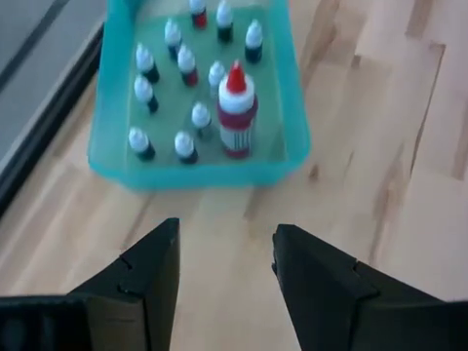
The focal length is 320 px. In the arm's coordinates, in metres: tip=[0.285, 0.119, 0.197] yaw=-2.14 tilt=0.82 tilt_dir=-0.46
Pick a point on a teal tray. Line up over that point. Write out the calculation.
Teal tray: pixel (136, 18)
Spot straight below the gripper: (239, 295)
Error right in the picture ≈ -0.112 m
Error up in the picture ≈ 0.334 m
Picture right, in the arm's axes = (cos(yaw), sin(yaw)) = (cos(-2.14), sin(-2.14)) = (-0.539, -0.842)
Picture up, in the arm's axes = (-sin(yaw), cos(yaw)) = (0.842, -0.539)
Move = error right · picture right + error up · picture up = -0.112 · (-0.539, -0.842) + 0.334 · (0.842, -0.539) = (0.342, -0.086) m
Goal = tip + move = (0.285, 0.119) + (0.342, -0.086) = (0.627, 0.033) m
Distance to move = √(0.342² + (-0.086)²) = 0.353 m
Lined up before moving (within 0.02 m)? 0.353 ≥ 0.02, so no
